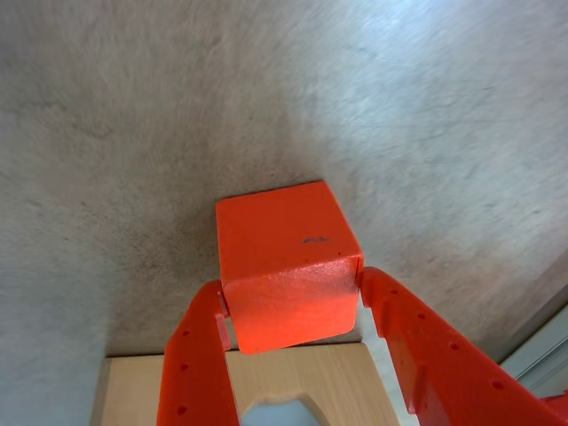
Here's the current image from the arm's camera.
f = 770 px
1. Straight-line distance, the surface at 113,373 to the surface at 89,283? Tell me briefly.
Straight-line distance, the surface at 113,373 to the surface at 89,283: 42mm.
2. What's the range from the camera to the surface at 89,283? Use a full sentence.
From where the picture was taken, the surface at 89,283 is about 170mm away.
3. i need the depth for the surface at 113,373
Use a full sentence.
The distance from the camera to the surface at 113,373 is 201mm.
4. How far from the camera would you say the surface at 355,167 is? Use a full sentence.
Along the camera's viewing axis, the surface at 355,167 is 174mm out.
